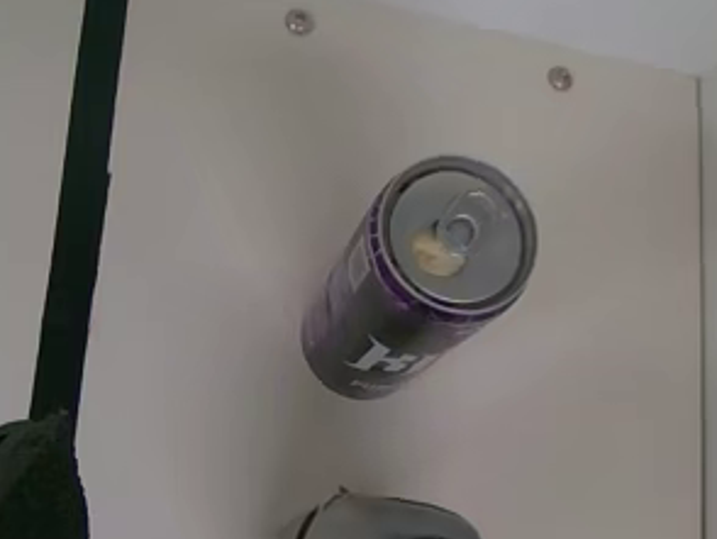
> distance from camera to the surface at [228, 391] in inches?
Roughly 17.0 inches
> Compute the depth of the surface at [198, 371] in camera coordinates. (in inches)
Roughly 17.0 inches
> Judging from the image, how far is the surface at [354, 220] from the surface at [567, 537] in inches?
Roughly 7.2 inches
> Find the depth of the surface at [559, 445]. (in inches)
Roughly 18.0 inches
